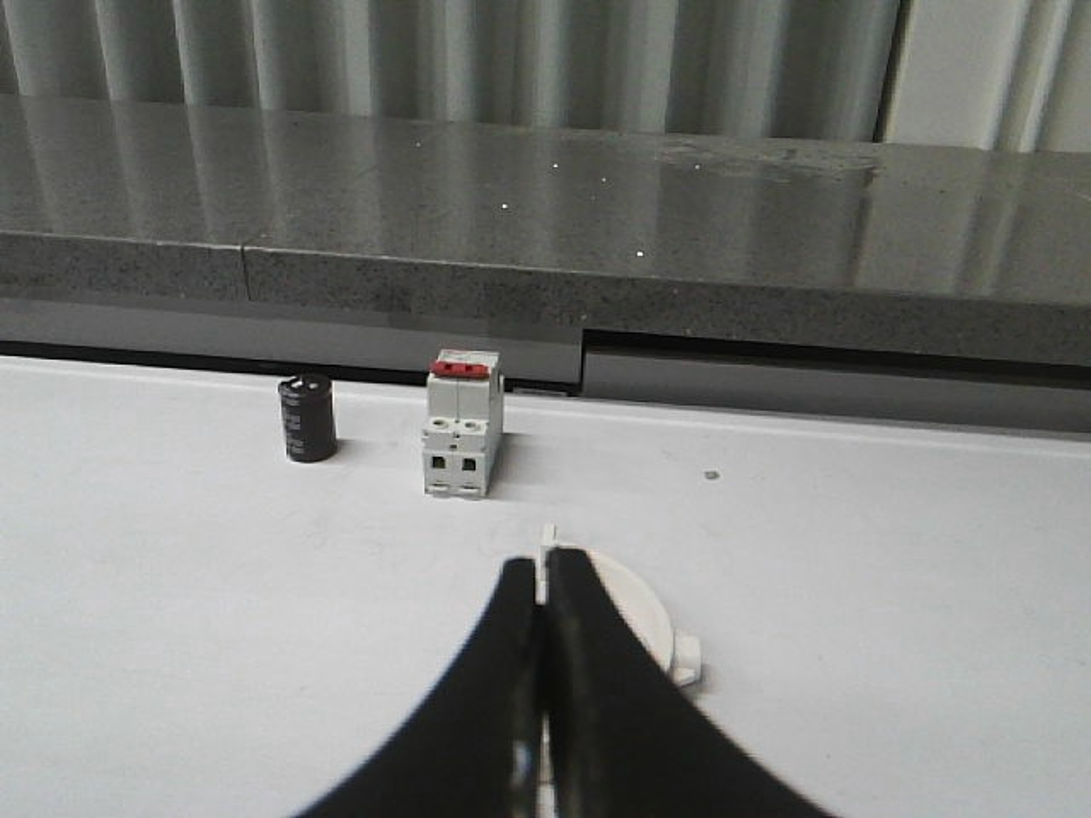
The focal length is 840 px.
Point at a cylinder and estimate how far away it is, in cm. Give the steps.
Position in the image: (304, 392)
Edge pixels: (303, 374), (314, 460)
Size in pixels = sqrt((314 - 303)^2 + (460 - 374)^2) = 87 px
Actual size ≈ 5.3 cm
Distance = focal length * actual size / size in pixels = 840 * 5.3 / 87 = 51.2 cm
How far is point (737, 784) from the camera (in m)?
0.06
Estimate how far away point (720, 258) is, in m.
0.60
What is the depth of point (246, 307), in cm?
60.5
